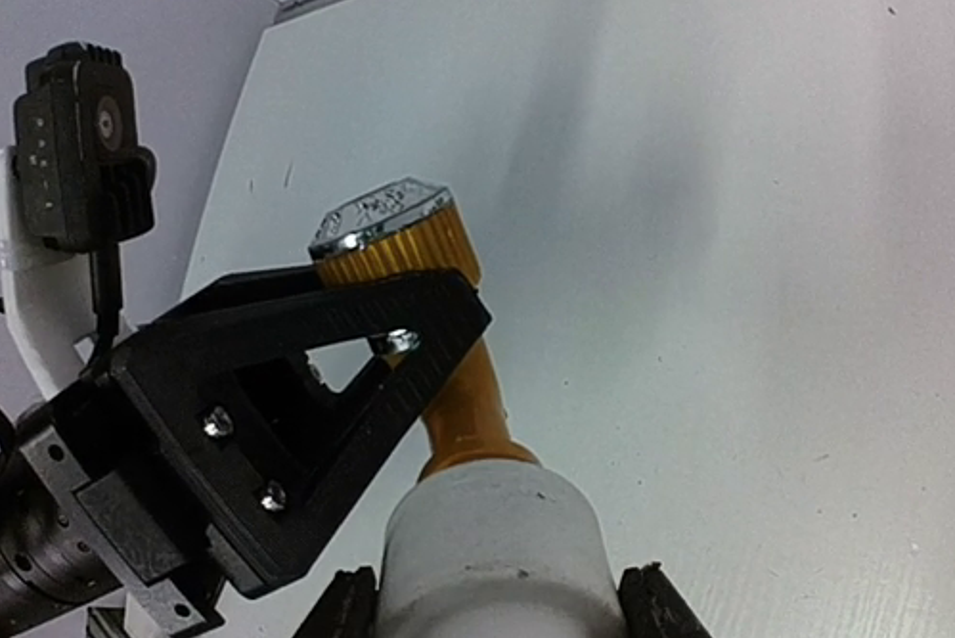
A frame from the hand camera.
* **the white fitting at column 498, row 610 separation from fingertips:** 2 centimeters
